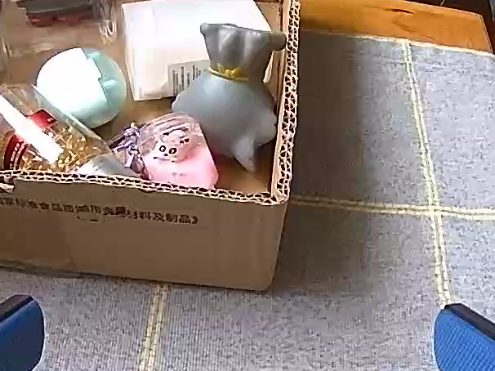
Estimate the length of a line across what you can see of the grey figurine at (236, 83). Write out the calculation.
True size ~ 6.7 cm
Endpoints: (213, 151), (256, 29)
Size in the image = sqrt((256 - 213)**2 + (151 - 29)**2) = 129 px
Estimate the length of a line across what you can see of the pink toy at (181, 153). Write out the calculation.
True size ~ 3.3 cm
Endpoints: (144, 168), (206, 144)
Size in the image = sqrt((206 - 144)**2 + (168 - 144)**2) = 66 px
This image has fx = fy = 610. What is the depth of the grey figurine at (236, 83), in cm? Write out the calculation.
Distance = focal length * true size / size in the image = 610 * 6.7 / 129 = 31.7 cm
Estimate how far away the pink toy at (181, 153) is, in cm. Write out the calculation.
Distance = focal length * true size / size in the image = 610 * 3.3 / 66 = 30.5 cm
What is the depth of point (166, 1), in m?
0.371
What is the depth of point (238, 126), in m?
0.312
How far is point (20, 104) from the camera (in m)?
0.300
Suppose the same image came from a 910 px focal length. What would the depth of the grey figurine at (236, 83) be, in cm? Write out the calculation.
Distance = focal length * true size / size in the image = 910 * 6.7 / 129 = 47.3 cm
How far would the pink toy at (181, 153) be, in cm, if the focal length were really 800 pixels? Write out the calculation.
Distance = focal length * true size / size in the image = 800 * 3.3 / 66 = 40.0 cm
